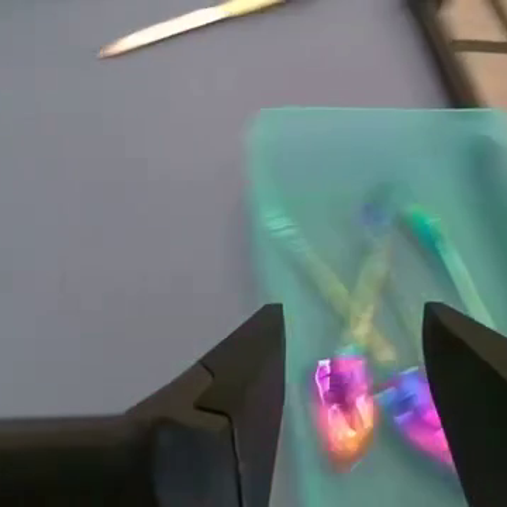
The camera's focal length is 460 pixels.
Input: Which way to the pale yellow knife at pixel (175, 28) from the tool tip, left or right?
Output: Left
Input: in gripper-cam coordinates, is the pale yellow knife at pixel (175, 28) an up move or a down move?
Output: Up
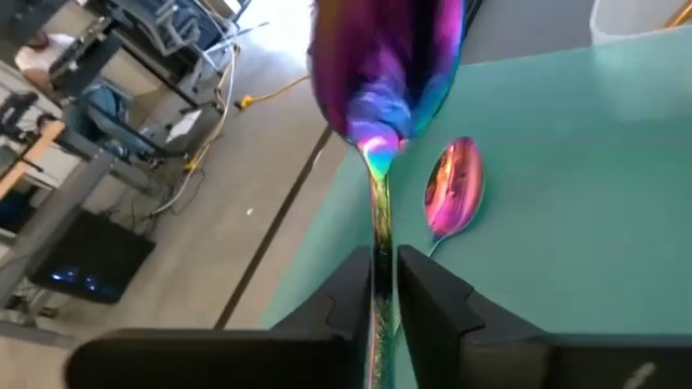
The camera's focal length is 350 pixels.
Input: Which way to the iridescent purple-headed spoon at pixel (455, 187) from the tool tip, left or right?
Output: Right
